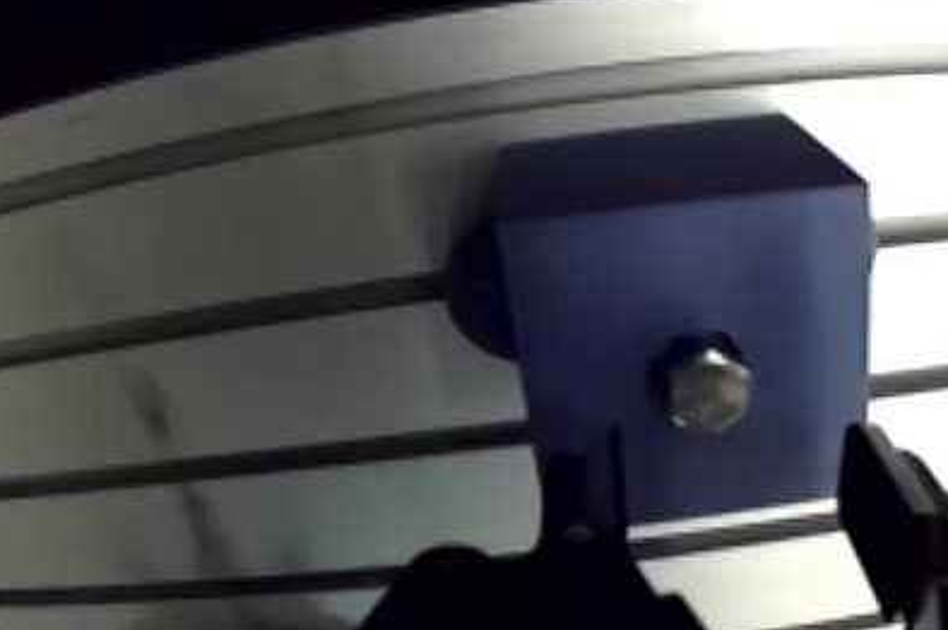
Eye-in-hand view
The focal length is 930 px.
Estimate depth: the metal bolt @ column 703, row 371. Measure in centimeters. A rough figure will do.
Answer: 18
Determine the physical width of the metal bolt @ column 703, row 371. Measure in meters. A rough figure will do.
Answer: 0.02
